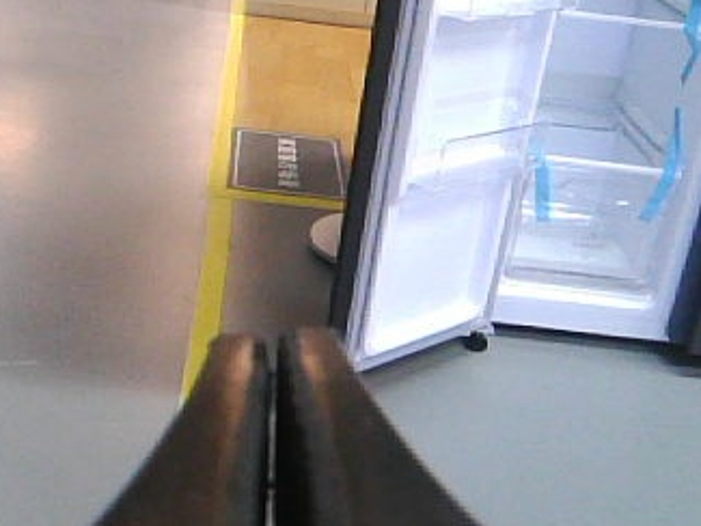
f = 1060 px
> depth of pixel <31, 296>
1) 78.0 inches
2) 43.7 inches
1
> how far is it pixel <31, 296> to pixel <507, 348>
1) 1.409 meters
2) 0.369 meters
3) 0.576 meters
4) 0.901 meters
4
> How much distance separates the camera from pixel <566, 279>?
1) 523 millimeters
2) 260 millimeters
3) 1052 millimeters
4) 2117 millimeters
4
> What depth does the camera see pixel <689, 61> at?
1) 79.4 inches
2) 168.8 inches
1
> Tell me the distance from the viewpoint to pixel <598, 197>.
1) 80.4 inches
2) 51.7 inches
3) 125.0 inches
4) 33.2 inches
1
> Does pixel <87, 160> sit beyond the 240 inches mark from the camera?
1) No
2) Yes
1
